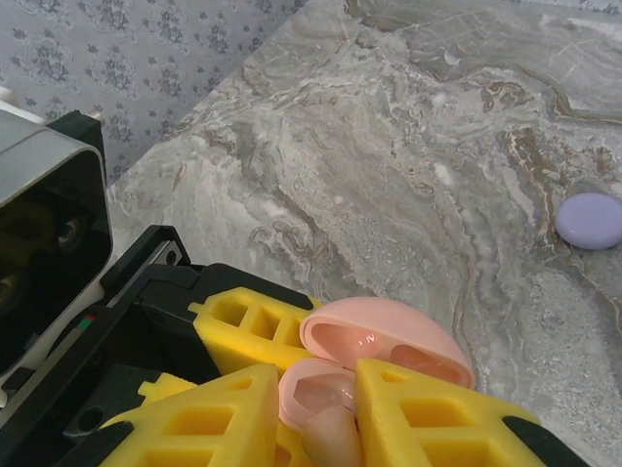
Input: Which is nearer to us in this shot, pixel 542,111 or pixel 175,326? Answer in a sentence.
Output: Pixel 542,111 and pixel 175,326 differ in depth, and the closer of them is pixel 175,326.
Input: Which is further off, pixel 472,349 or pixel 233,264? Answer in a sentence.
Output: Of pixel 472,349 and pixel 233,264, the camera is farther from pixel 233,264.
Input: What distance separates pixel 463,409 from the camera? No need to be exact. Answer in a sentence.
Output: Pixel 463,409 sits 66 millimetres from the camera.
Input: Work out how far pixel 389,295 is from the camera's viewpoint. No need to be exact. Answer in a sentence.
Output: The estimated depth of pixel 389,295 from the camera is 349 millimetres.
Input: What is the depth value of pixel 565,186? No need to be exact. Answer in a sentence.
Output: From where the picture was taken, pixel 565,186 is about 337 millimetres away.
